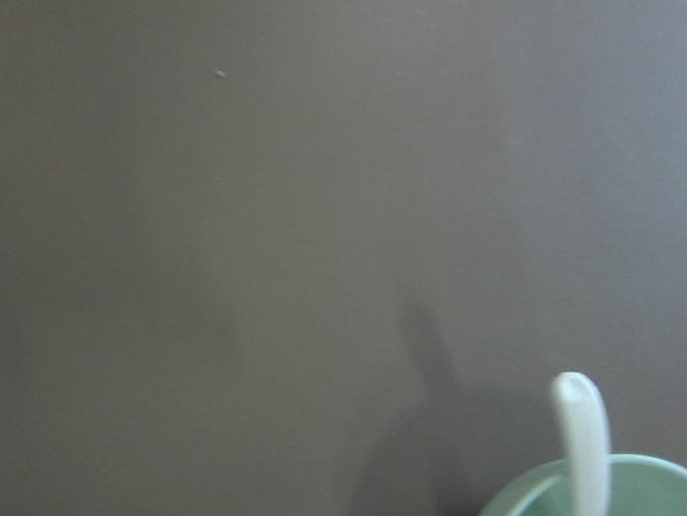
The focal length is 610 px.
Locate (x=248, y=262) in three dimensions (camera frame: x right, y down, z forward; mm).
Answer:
(-43, 2, 275)

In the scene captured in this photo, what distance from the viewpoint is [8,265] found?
9.91 inches

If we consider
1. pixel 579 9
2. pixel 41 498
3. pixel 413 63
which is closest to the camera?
pixel 41 498

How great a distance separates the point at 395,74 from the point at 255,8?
74 millimetres

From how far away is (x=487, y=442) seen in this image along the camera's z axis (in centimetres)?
29.1

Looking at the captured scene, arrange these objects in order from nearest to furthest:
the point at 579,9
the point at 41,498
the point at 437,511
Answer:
the point at 41,498 → the point at 437,511 → the point at 579,9

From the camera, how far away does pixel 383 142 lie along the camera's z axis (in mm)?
297

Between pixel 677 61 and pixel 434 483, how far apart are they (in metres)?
0.267

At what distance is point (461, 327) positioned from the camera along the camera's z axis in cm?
29.5

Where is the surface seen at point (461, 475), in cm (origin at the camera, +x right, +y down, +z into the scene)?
(5.4, 10.1, 28.6)

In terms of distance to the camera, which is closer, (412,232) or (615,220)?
(412,232)

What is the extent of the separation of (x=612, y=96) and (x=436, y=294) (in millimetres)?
151

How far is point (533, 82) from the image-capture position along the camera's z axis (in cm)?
32.0

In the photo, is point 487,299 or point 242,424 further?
point 487,299

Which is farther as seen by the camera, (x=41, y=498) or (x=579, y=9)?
(x=579, y=9)

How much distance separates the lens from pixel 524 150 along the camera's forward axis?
31.4cm

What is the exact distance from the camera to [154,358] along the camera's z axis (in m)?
0.261

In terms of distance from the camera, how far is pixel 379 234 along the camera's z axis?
0.954 ft

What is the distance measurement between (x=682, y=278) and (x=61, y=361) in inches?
12.08

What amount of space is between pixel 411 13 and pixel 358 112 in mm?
61

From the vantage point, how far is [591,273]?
314mm

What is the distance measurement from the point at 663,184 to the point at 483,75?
0.381 feet

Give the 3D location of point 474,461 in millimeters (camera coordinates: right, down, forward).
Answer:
(61, 95, 288)
